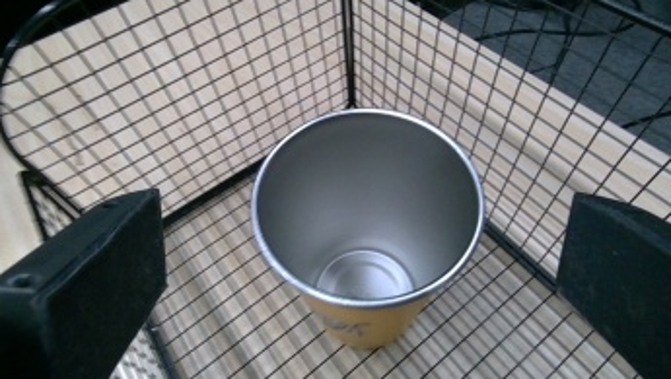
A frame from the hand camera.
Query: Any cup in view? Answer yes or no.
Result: Yes
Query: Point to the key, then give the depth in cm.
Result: This image doesn't seem to have a key in it.
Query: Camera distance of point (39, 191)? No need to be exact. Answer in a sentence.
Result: Seen from the camera, point (39, 191) lies at a depth of 21 cm.
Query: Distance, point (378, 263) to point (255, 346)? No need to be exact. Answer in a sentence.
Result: As the crow flies, point (378, 263) to point (255, 346) is 9 cm.
